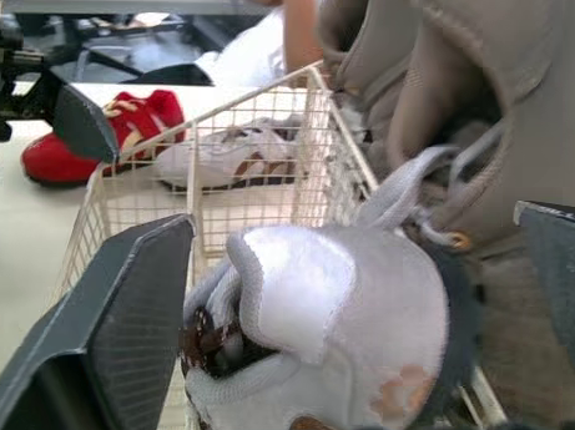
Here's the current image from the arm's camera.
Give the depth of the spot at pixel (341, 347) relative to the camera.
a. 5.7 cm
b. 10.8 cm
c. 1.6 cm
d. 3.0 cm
b. 10.8 cm
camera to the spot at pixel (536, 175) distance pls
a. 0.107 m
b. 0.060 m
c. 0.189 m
a. 0.107 m
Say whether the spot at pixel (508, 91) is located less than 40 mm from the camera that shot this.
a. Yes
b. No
b. No
